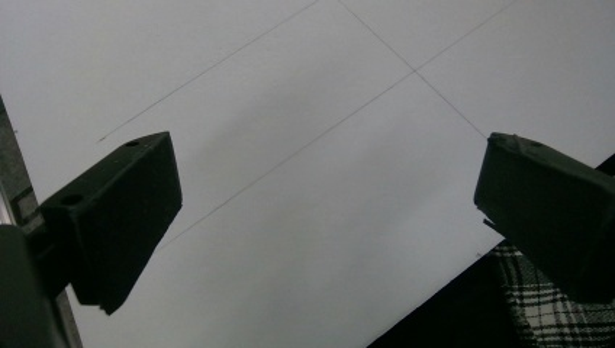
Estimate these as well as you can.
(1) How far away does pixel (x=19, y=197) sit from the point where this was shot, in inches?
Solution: Close to 8.5 in.
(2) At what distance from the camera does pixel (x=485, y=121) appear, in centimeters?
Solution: 18.7 cm.
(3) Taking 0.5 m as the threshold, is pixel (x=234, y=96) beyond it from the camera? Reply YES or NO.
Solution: NO.
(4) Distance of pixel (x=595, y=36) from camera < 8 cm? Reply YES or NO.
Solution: NO.
